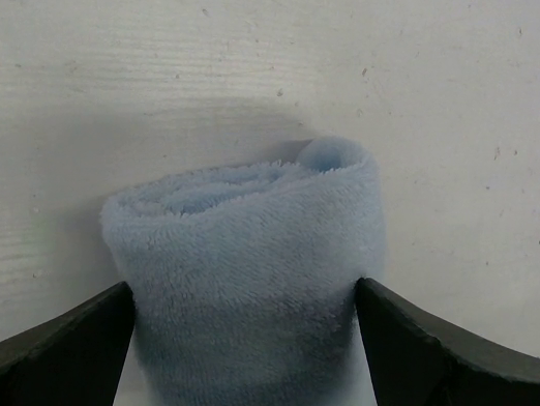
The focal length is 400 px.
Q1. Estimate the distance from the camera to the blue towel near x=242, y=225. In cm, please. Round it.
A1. 13

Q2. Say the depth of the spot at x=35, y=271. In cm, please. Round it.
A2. 15

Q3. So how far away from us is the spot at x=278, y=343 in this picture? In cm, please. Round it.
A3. 14

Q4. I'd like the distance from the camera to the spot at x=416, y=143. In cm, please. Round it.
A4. 21

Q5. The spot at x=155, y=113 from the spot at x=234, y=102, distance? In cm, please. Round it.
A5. 3

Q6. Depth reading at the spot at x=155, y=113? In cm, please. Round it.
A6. 16

